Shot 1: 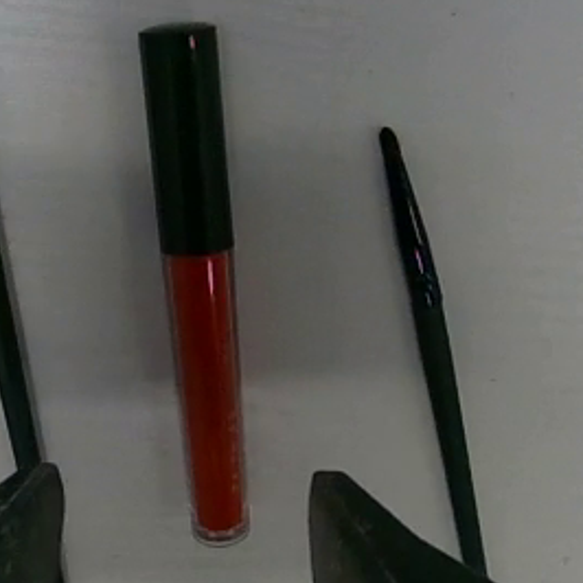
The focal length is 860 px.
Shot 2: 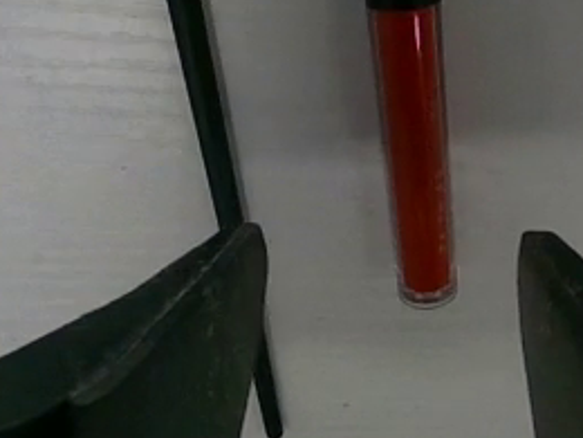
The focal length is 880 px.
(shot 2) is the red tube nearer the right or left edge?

right

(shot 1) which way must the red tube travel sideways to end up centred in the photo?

right

